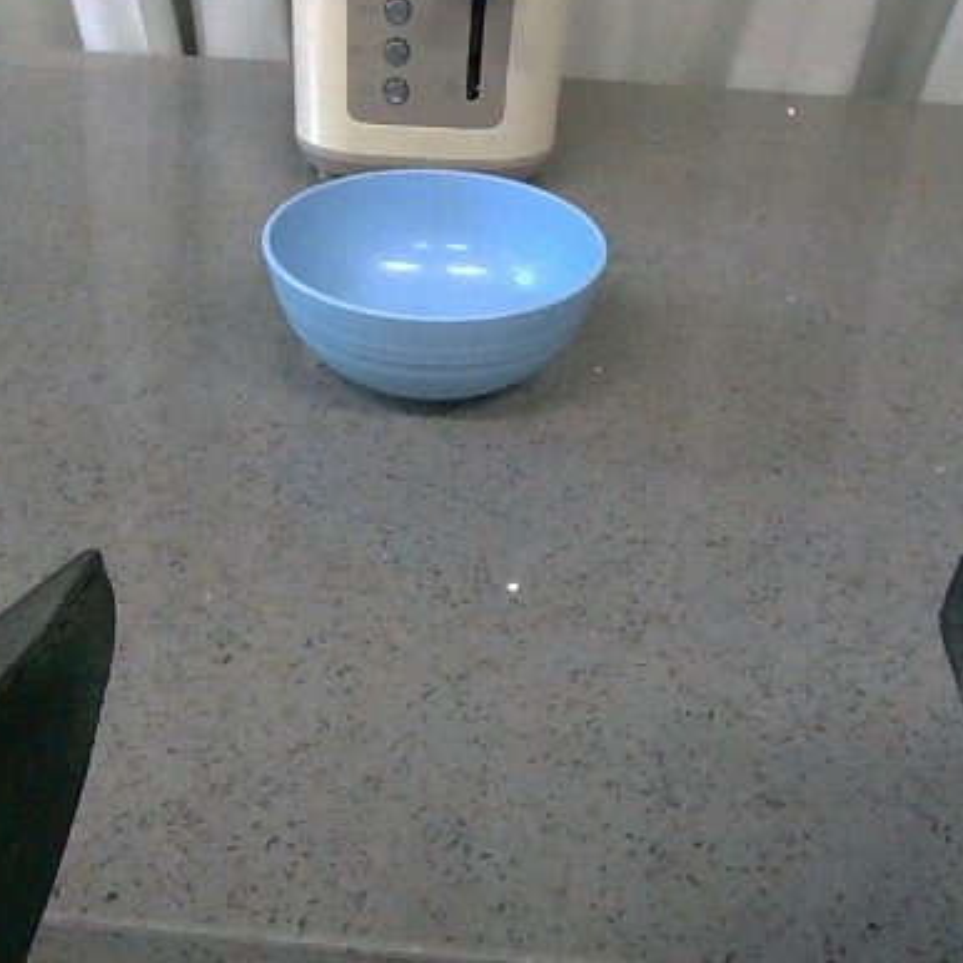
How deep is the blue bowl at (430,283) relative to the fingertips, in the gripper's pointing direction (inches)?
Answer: Close to 13.0 in.
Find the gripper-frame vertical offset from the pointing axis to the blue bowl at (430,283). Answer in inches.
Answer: You'd move 4.6 in down.
